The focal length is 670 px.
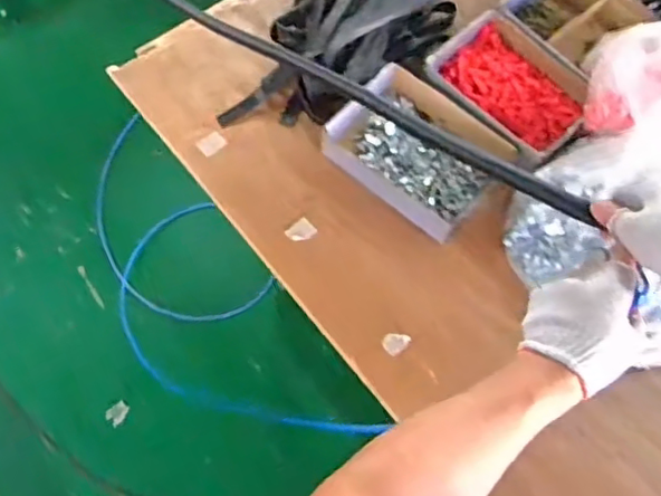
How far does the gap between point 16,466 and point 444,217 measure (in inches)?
44.47

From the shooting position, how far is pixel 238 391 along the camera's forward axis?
1680mm

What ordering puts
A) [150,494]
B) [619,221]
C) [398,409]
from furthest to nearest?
1. [150,494]
2. [398,409]
3. [619,221]

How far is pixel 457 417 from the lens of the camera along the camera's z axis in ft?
1.782

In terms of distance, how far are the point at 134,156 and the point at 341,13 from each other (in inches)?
36.61

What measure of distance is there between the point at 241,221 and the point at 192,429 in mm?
770

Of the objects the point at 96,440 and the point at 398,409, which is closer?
the point at 398,409

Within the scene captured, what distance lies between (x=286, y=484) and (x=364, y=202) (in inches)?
32.55

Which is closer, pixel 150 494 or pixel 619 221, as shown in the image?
pixel 619 221

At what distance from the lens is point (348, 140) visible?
3.344ft

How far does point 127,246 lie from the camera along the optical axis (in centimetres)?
175.8

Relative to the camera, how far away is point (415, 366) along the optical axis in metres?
0.922

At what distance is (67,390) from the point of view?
1.563 m

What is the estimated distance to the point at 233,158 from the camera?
1.033 meters

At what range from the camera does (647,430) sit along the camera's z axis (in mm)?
870

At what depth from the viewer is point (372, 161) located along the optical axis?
1011 millimetres

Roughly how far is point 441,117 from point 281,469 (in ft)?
3.046

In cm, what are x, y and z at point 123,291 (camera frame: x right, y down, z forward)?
(-51.5, 10.7, 165.6)

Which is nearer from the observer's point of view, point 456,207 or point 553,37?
point 456,207

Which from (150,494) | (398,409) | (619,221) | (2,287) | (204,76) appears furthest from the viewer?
(2,287)

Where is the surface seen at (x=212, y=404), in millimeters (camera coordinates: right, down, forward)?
(-280, 372, 1587)

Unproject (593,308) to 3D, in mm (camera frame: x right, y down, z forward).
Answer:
(230, 53, 594)

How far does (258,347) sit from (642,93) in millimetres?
1064
